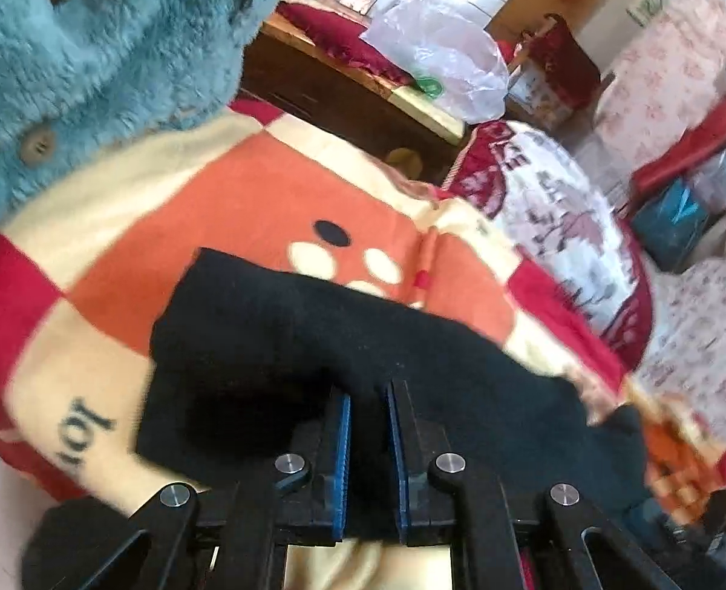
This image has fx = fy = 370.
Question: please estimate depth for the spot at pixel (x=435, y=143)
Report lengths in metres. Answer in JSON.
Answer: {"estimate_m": 0.686}

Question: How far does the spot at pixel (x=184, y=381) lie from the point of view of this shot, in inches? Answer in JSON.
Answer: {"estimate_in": 6.1}

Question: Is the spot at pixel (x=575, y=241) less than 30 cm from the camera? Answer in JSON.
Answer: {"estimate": false}

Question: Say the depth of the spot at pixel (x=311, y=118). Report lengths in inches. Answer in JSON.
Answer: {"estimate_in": 28.9}

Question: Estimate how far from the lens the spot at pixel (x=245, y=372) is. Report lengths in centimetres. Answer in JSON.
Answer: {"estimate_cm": 15.3}

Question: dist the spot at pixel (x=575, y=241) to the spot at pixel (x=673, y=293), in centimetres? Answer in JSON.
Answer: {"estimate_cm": 54.1}

